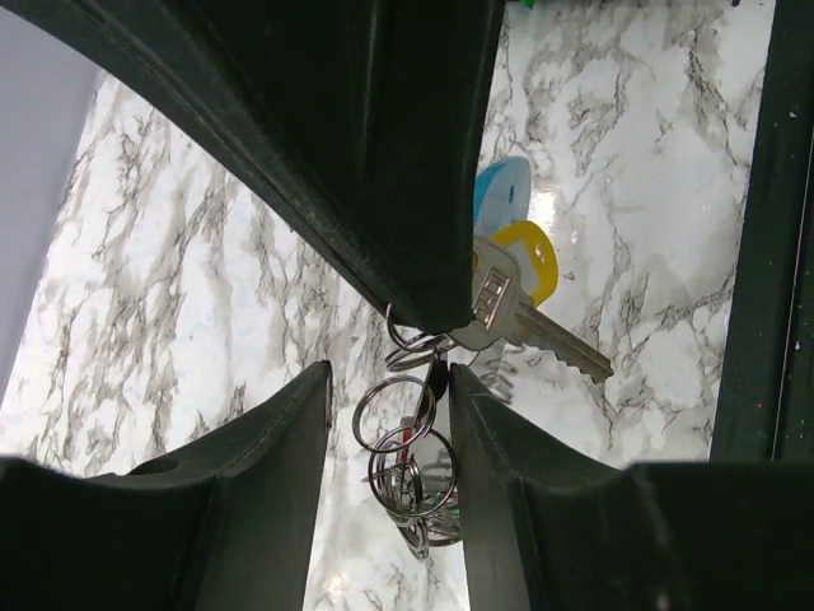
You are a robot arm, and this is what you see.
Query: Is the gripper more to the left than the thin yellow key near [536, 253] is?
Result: Yes.
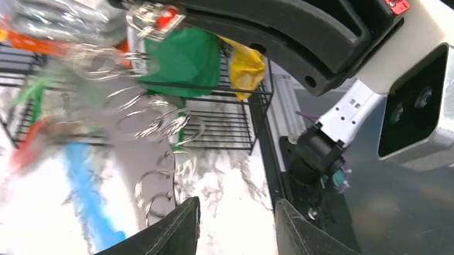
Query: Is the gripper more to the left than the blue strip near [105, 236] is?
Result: No.
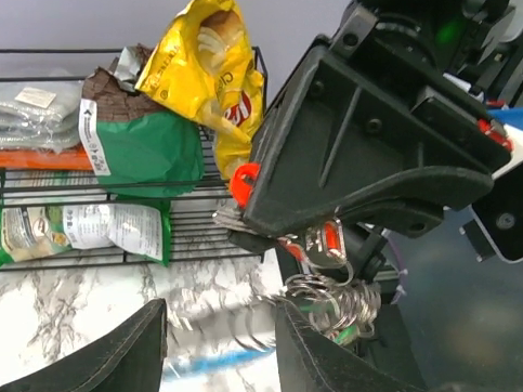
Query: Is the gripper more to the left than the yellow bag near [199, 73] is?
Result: No.
